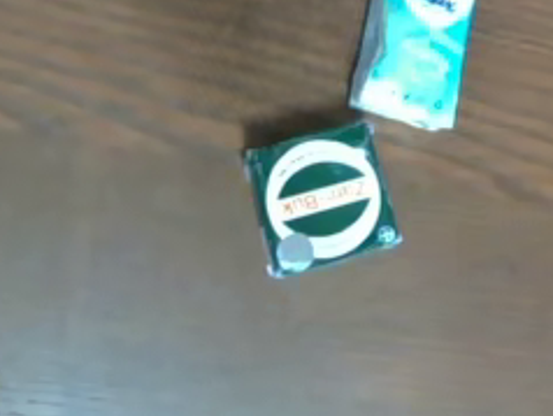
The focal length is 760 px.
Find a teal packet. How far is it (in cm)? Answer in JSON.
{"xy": [417, 31], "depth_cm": 38.1}
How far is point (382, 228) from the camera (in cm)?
36.7
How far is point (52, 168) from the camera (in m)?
0.362
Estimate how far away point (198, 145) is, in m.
0.379
